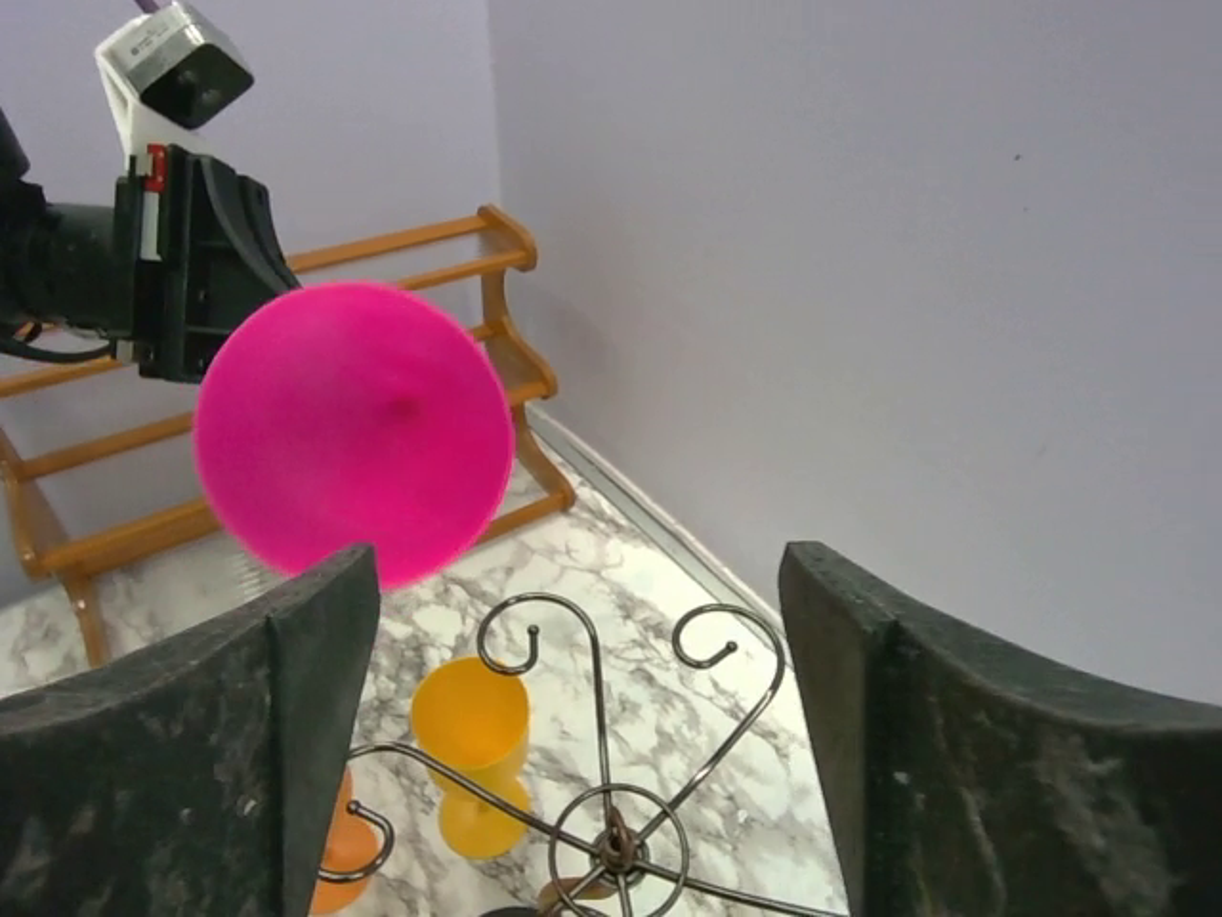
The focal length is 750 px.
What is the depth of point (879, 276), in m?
0.551
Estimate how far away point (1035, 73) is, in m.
0.421
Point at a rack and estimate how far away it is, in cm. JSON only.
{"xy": [48, 553], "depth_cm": 59.9}
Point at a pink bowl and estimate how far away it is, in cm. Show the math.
Location: (354, 425)
Edge pixels: (198, 412), (512, 450)
Size in pixels = √((512 − 198)² + (450 − 412)²) = 316 px
True size ≈ 8.2 cm
Depth = focal length × true size / size in pixels = 750 × 8.2 / 316 = 19.5 cm
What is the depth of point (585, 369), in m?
0.920
